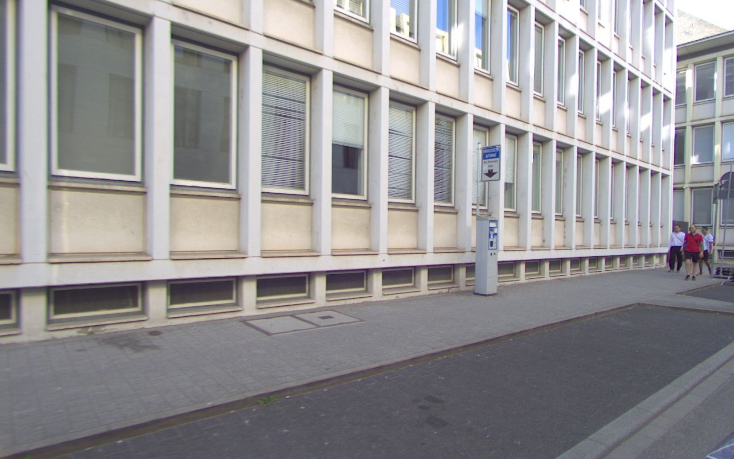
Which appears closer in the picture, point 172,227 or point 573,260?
point 172,227

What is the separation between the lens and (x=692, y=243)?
1466cm

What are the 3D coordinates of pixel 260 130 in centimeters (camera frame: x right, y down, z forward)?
(-159, -142, 661)

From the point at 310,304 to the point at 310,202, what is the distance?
1656 mm

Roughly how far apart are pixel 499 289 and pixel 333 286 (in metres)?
4.26

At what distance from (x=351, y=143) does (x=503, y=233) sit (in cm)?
474

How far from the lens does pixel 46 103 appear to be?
504cm

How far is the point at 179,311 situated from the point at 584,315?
21.8 ft

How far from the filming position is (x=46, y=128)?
5006 millimetres

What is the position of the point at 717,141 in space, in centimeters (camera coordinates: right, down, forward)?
(1878, -451, 2365)

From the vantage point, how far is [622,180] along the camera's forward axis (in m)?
15.8

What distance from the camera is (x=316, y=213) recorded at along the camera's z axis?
24.5 feet

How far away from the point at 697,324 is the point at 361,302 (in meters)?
5.77

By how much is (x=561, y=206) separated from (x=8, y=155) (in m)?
13.6

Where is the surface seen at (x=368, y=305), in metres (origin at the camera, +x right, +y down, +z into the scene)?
(0.02, 1.28, 7.65)

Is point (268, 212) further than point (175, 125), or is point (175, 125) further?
point (268, 212)

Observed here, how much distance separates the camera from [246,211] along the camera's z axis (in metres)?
6.56

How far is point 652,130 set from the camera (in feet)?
57.0

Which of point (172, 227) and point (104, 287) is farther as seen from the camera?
point (172, 227)

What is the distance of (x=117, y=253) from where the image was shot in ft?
18.1

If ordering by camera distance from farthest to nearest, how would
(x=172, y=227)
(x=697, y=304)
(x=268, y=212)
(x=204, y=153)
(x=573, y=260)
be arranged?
(x=573, y=260)
(x=697, y=304)
(x=268, y=212)
(x=204, y=153)
(x=172, y=227)

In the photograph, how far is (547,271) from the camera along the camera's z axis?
12.4 m

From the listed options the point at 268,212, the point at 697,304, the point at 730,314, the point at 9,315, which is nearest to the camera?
the point at 9,315
